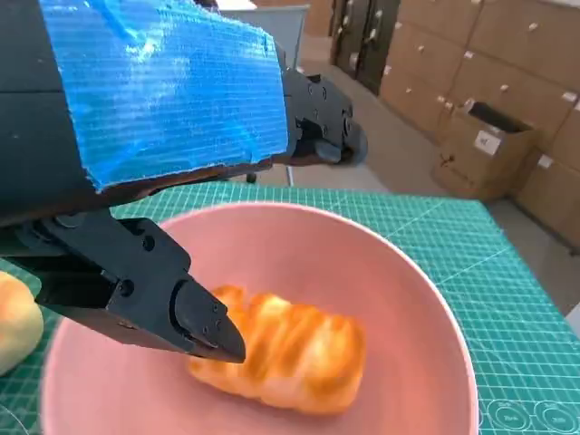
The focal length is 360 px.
[request] distance camera the spot at (567,261)
Answer in centimeters. Roughly is fine. Say it as you would aloud.
[reply] one hundred forty-two centimetres
[request] If I'm looking through this camera, how far away is the bowl at (409,299)? Answer in centimeters. Roughly is fine. Say it as you would aloud.
[reply] twenty-two centimetres
[request] What's the range from the camera to the spot at (91,378)? Answer in centimeters. Roughly is fine. Say it as you would aloud.
[reply] sixteen centimetres
[request] depth from camera for the spot at (562,296)
Answer in centimeters. Roughly is fine. Say it as you would aloud.
[reply] one hundred twenty-seven centimetres
[request] Tell me the distance from the viewpoint to the spot at (443,356). Answer in centimeters. Roughly is fine. Say it as you would aloud.
[reply] eighteen centimetres
[request] How much distance separates the camera from the spot at (163,387)? Answer in centimeters. Roughly is fine. Say it as you would aloud.
[reply] twenty centimetres
